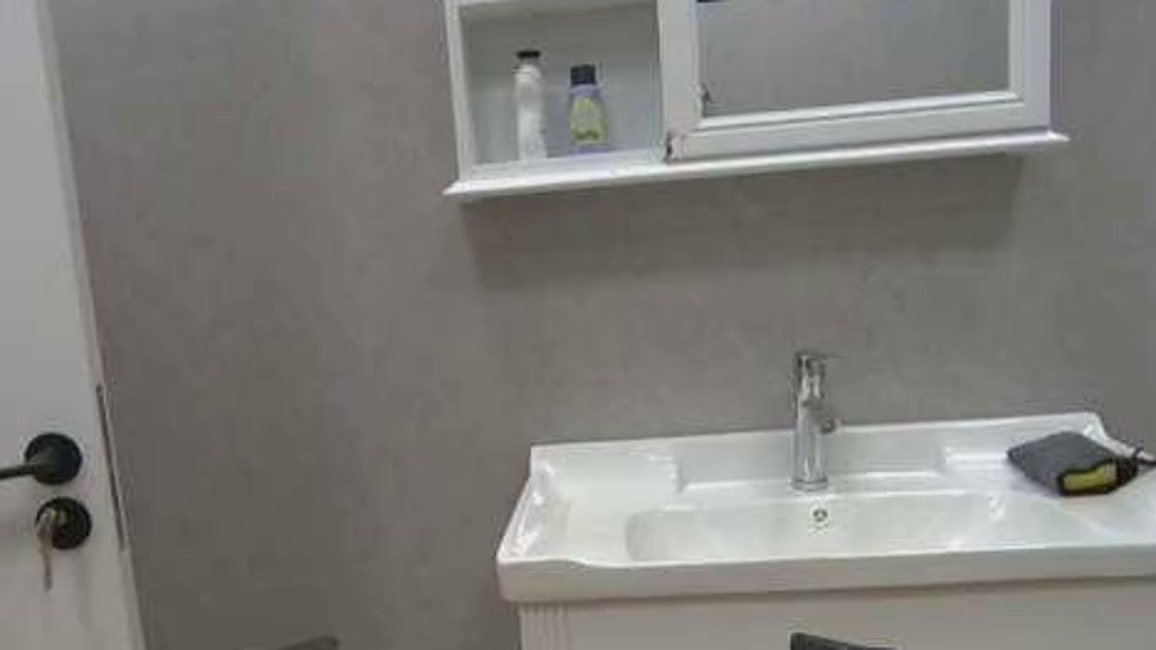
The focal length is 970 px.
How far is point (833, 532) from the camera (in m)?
1.293
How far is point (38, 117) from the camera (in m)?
0.883
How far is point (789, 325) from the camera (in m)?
1.385
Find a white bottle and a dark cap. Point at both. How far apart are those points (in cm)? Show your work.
White bottle: pixel (532, 107), depth ~ 130.5 cm
Dark cap: pixel (584, 77), depth ~ 130.2 cm
Offset across the image ~ 8.0 cm
Depth offset = 130.5 - 130.2 = 0.3 cm
Straight-line distance = sqrt(offset across the image**2 + depth offset**2) = sqrt(8.0**2 + 0.3**2) = 8.0 cm
